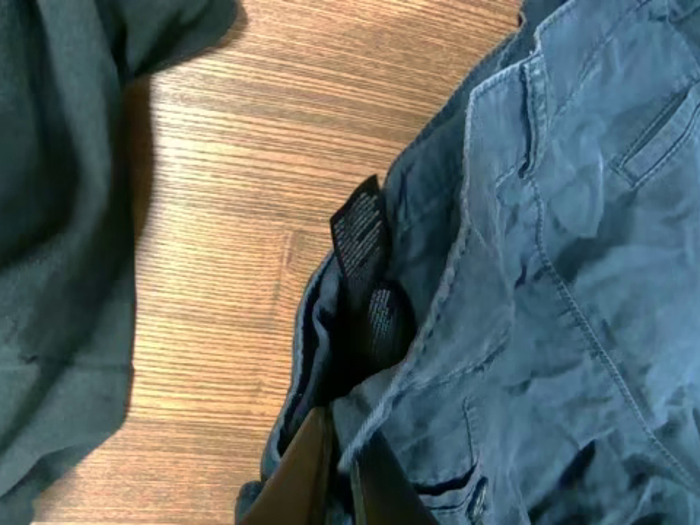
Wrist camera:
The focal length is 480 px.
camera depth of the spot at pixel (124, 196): 19 cm
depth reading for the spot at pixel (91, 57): 16 cm
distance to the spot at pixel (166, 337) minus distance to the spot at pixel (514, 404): -4 cm
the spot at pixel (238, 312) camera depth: 22 cm
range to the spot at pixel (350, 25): 20 cm
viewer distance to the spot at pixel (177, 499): 23 cm
